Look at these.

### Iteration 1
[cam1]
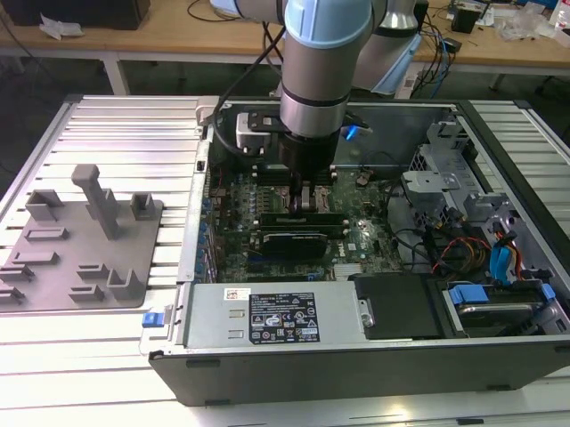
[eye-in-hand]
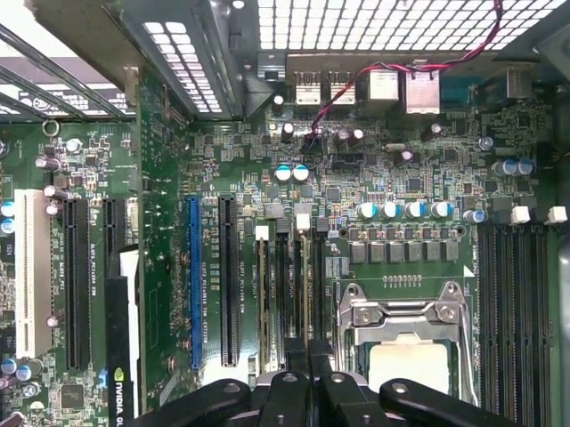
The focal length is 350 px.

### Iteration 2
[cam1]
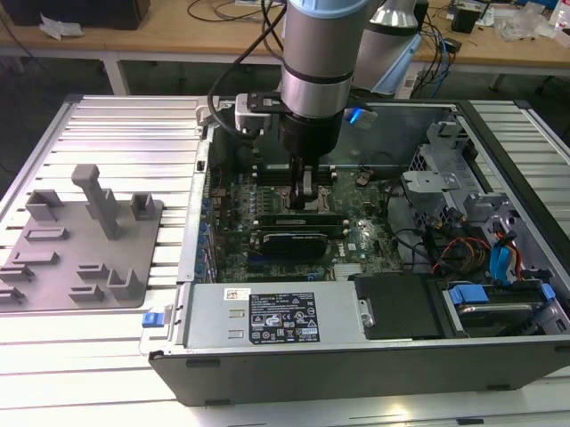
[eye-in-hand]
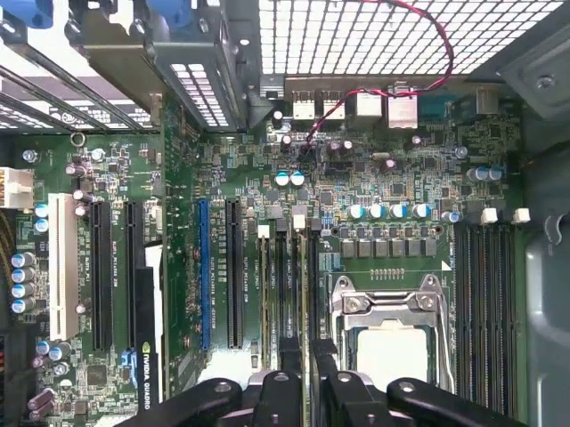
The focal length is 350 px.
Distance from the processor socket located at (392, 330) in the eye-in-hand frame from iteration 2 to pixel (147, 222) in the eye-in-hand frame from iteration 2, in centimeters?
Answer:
16 cm

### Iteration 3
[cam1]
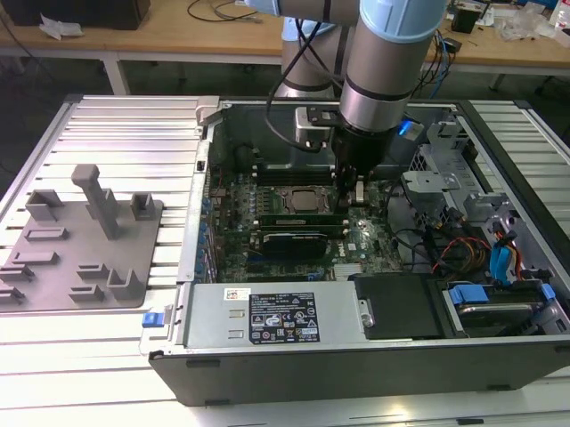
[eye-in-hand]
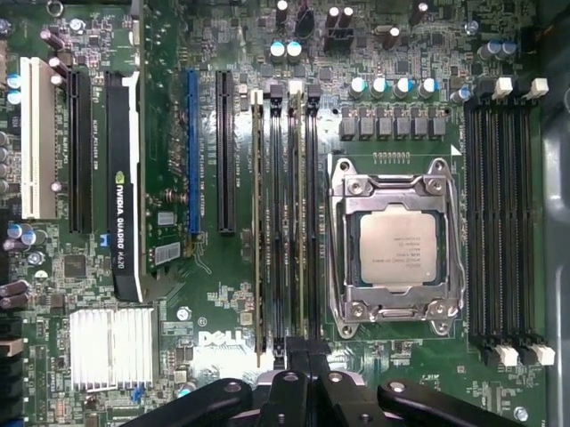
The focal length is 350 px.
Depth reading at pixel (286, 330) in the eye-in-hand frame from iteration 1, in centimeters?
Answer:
19 cm
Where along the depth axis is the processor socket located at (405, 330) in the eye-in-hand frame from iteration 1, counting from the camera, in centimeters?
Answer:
19 cm
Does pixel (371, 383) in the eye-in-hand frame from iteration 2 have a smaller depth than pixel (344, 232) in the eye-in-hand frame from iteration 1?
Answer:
yes
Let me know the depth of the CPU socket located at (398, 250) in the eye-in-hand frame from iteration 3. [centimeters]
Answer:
20 cm
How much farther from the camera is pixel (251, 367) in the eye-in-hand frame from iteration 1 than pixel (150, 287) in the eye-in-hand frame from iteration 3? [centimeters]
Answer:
5 cm
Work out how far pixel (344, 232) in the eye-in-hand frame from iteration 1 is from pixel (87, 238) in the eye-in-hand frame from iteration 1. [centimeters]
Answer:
14 cm
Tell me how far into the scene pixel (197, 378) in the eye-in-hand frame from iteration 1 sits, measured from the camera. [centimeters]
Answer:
19 cm
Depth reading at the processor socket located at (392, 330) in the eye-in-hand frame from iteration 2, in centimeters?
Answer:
22 cm
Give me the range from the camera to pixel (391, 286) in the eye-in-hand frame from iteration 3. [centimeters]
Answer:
20 cm
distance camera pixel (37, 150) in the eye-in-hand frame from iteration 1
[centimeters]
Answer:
19 cm
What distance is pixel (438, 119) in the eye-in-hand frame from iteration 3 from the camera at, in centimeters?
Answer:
20 cm
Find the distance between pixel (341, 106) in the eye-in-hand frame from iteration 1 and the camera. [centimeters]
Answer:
18 cm
